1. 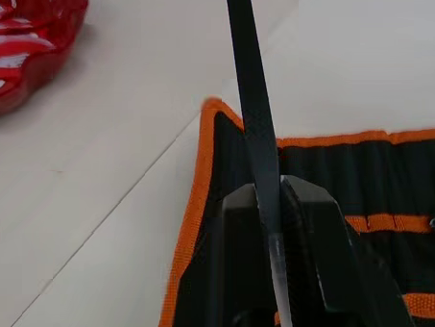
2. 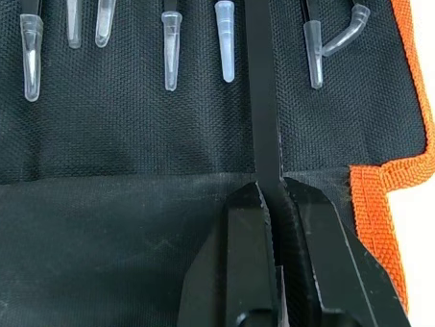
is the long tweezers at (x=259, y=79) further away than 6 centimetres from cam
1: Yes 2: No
1
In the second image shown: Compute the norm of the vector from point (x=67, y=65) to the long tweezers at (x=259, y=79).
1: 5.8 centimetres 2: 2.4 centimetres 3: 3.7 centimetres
1
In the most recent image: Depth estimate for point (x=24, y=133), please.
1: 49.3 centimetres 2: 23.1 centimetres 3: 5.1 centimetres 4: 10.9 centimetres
4
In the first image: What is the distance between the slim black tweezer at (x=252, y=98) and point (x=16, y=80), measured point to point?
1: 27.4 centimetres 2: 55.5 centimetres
1
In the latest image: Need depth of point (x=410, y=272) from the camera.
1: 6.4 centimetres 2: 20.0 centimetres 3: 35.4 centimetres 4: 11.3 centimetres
4
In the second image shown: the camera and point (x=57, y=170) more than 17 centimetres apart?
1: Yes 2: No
2
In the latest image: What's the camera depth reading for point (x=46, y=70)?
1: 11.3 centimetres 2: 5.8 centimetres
1
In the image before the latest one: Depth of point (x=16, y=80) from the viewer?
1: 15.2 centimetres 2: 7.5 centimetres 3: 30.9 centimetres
3
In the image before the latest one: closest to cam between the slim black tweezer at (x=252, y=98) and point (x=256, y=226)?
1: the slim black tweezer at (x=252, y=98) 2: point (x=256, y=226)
2
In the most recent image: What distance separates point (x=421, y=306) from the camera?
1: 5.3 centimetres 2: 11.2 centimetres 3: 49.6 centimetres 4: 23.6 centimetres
2
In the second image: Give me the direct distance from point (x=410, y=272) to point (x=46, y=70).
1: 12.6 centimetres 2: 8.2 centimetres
1
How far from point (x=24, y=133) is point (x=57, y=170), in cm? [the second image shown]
1.4 centimetres
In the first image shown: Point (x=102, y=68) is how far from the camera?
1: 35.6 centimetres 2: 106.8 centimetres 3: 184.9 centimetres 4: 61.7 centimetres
1
